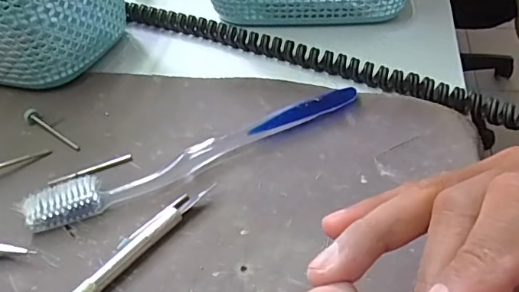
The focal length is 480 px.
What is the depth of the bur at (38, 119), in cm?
27.8
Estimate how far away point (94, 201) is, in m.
0.250
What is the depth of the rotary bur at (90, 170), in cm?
25.5
